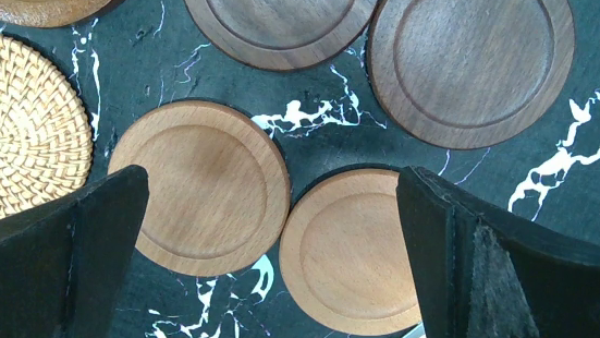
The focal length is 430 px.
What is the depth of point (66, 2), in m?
0.19
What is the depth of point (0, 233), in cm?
8.3
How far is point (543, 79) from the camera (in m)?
0.19
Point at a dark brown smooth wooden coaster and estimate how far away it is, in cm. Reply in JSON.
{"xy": [472, 34], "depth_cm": 18.5}
